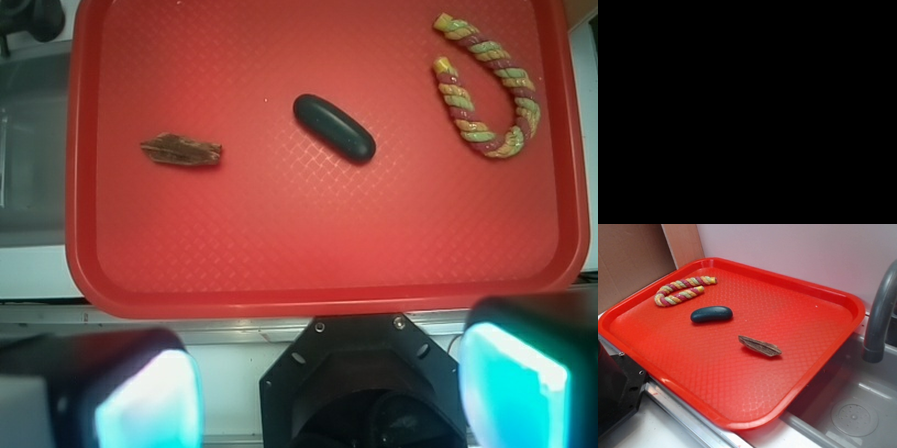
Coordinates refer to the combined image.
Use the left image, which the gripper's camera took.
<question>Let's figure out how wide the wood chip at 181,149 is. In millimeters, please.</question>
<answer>22 mm</answer>
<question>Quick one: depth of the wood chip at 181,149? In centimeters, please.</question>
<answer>28 cm</answer>
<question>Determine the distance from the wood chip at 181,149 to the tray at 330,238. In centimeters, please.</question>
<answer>13 cm</answer>
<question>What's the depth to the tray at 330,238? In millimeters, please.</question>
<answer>287 mm</answer>
